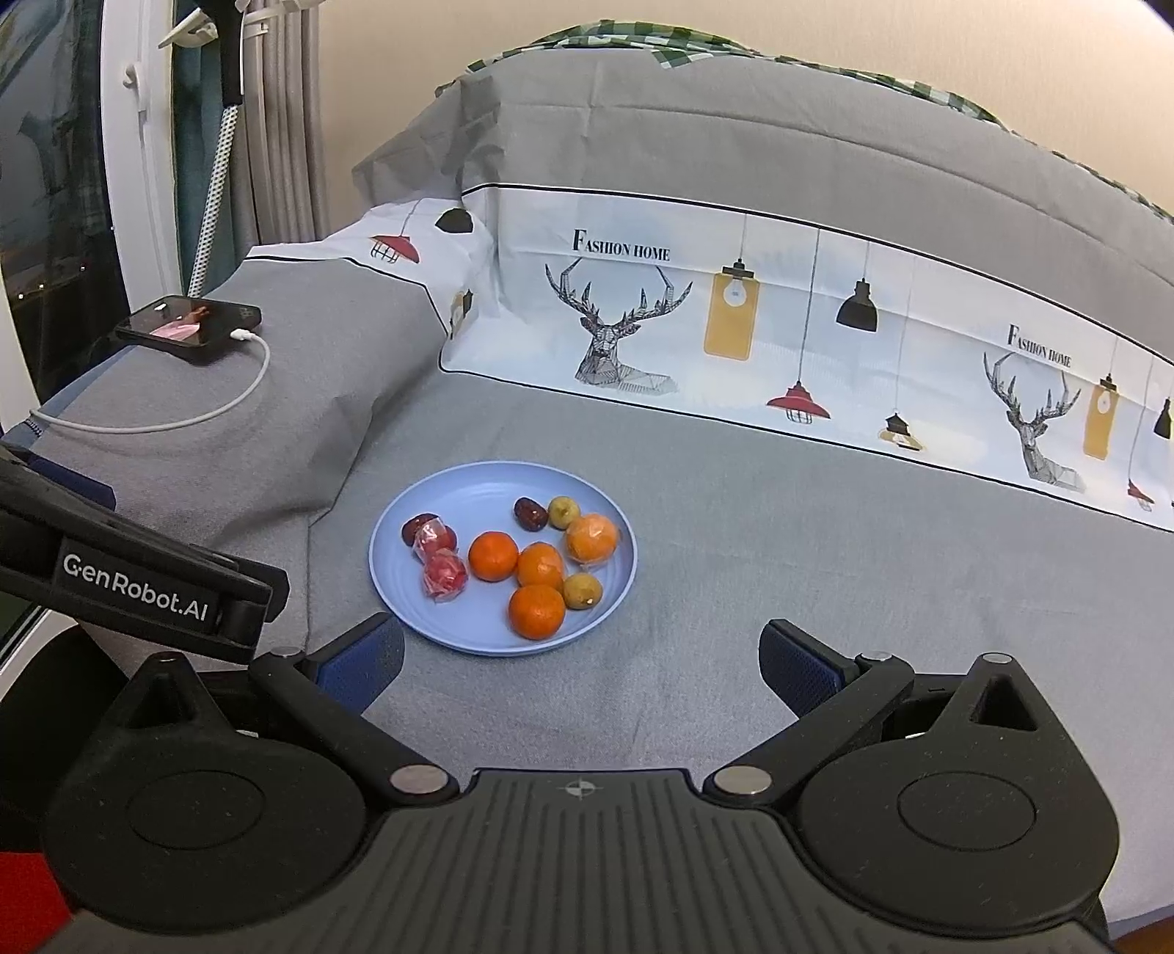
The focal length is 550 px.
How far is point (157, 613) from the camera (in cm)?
10.0
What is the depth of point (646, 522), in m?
0.474
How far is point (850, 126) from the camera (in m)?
0.537
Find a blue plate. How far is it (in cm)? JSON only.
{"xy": [475, 498], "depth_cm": 46.8}
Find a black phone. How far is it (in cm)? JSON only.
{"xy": [193, 329], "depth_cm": 35.4}
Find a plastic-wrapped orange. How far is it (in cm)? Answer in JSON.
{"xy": [593, 538], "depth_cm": 40.9}
